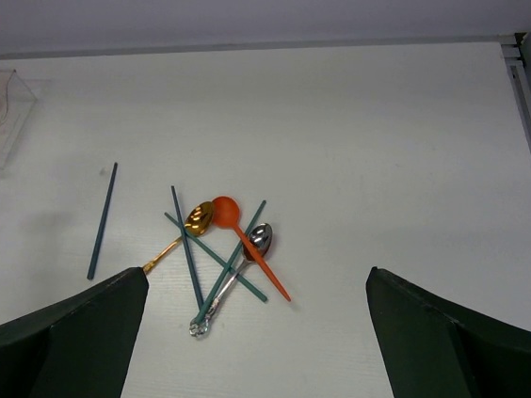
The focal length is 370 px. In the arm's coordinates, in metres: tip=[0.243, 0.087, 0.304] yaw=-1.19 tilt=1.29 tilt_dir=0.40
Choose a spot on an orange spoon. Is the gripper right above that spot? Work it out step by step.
Orange spoon: pixel (226, 215)
Where the gripper would land: (285, 354)
Gap right in the image: about -0.071 m
Gap up in the image: about 0.176 m
Image right, in the arm's axes = (cos(yaw), sin(yaw)) = (cos(-1.19), sin(-1.19)) = (0.372, -0.928)
Image up, in the arm's axes = (-sin(yaw), cos(yaw)) = (0.928, 0.372)
Move = gap right * image right + gap up * image up = -0.071 * (0.372, -0.928) + 0.176 * (0.928, 0.372) = (0.137, 0.131) m
New position = tip + move = (0.243, 0.087) + (0.137, 0.131) = (0.380, 0.218) m
Distance to move = sqrt(0.137^2 + 0.131^2) = 0.190 m
Lined up (within 0.02 m)? 0.190 >= 0.02, so no
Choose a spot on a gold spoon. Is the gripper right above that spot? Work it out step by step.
Gold spoon: pixel (199, 220)
Where the gripper would land: (285, 354)
Gap right in the image: about -0.105 m
Gap up in the image: about 0.167 m
Image right, in the arm's axes = (cos(yaw), sin(yaw)) = (cos(-1.19), sin(-1.19)) = (0.372, -0.928)
Image up, in the arm's axes = (-sin(yaw), cos(yaw)) = (0.928, 0.372)
Move = gap right * image right + gap up * image up = -0.105 * (0.372, -0.928) + 0.167 * (0.928, 0.372) = (0.116, 0.160) m
New position = tip + move = (0.243, 0.087) + (0.116, 0.160) = (0.359, 0.247) m
Distance to move = sqrt(0.116^2 + 0.160^2) = 0.198 m
Lined up (within 0.02 m)? 0.198 >= 0.02, so no
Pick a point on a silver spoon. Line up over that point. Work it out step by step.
Silver spoon: pixel (260, 237)
Where the gripper would land: (285, 354)
Gap right in the image: about -0.025 m
Gap up in the image: about 0.137 m
Image right, in the arm's axes = (cos(yaw), sin(yaw)) = (cos(-1.19), sin(-1.19)) = (0.372, -0.928)
Image up, in the arm's axes = (-sin(yaw), cos(yaw)) = (0.928, 0.372)
Move = gap right * image right + gap up * image up = -0.025 * (0.372, -0.928) + 0.137 * (0.928, 0.372) = (0.118, 0.074) m
New position = tip + move = (0.243, 0.087) + (0.118, 0.074) = (0.361, 0.161) m
Distance to move = sqrt(0.118^2 + 0.074^2) = 0.139 m
Already lined up (within 0.02 m)? 0.139 >= 0.02, so no
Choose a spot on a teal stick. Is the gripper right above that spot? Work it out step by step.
Teal stick: pixel (205, 248)
Where the gripper would land: (285, 354)
Gap right in the image: about -0.099 m
Gap up in the image: about 0.133 m
Image right, in the arm's axes = (cos(yaw), sin(yaw)) = (cos(-1.19), sin(-1.19)) = (0.372, -0.928)
Image up, in the arm's axes = (-sin(yaw), cos(yaw)) = (0.928, 0.372)
Move = gap right * image right + gap up * image up = -0.099 * (0.372, -0.928) + 0.133 * (0.928, 0.372) = (0.087, 0.141) m
New position = tip + move = (0.243, 0.087) + (0.087, 0.141) = (0.330, 0.228) m
Distance to move = sqrt(0.087^2 + 0.141^2) = 0.166 m
Lined up (within 0.02 m)? 0.166 >= 0.02, so no
